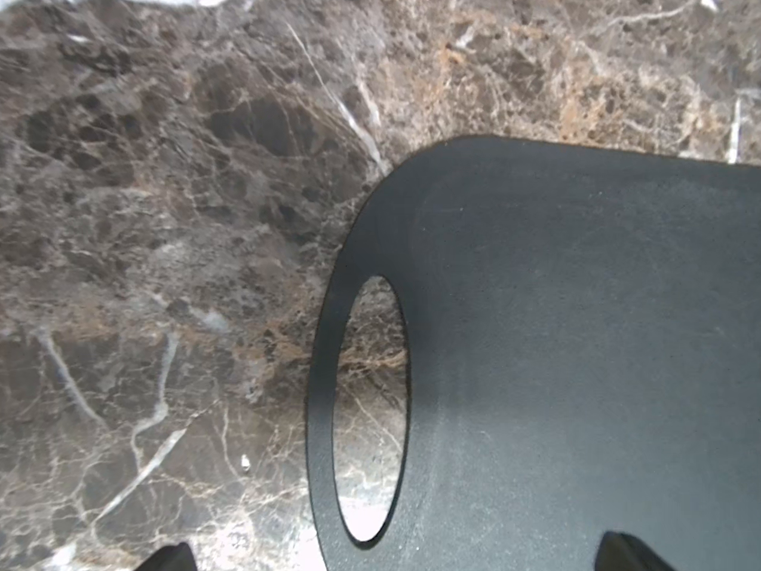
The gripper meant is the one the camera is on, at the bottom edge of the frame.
From the fingertips, the distance to the matte cutting board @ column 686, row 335 comes to 16.3 cm.
